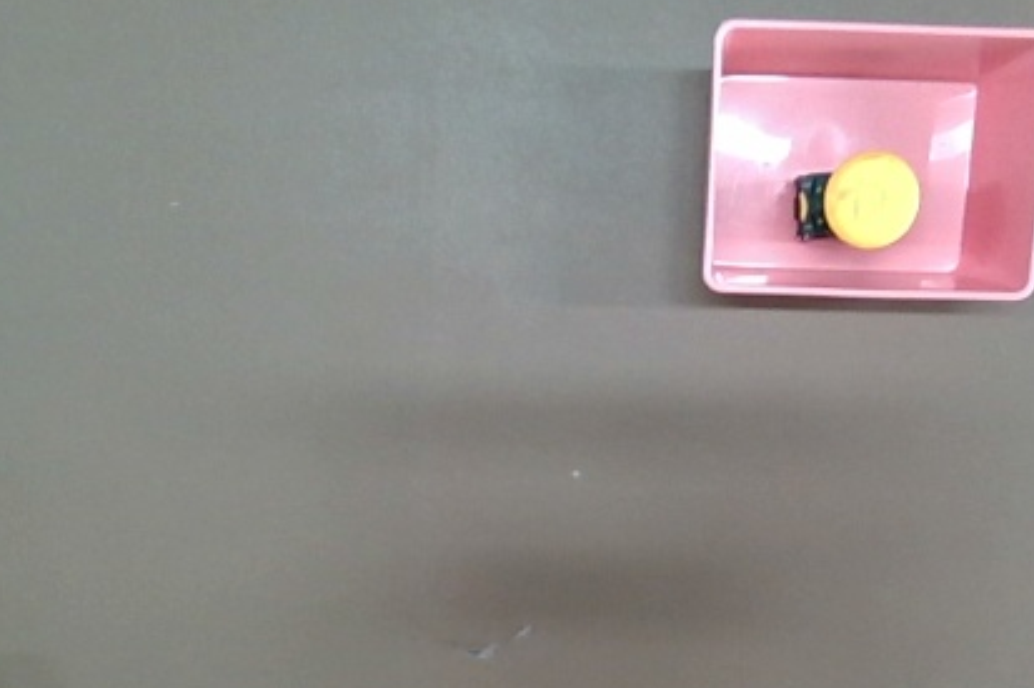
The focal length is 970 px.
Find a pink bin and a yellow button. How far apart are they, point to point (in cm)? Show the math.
Pink bin: at (807, 93), depth ≈ 46.4 cm
Yellow button: at (875, 193), depth ≈ 40.3 cm
Difference across the image ≈ 6.8 cm
Depth difference = 46.4 - 40.3 = 6.1 cm
Straight-line distance = √(difference across the image² + depth difference²) = √(6.8² + 6.1²) = 9.1 cm
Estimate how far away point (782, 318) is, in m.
0.489
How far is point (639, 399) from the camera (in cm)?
49.6
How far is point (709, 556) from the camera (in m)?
0.516
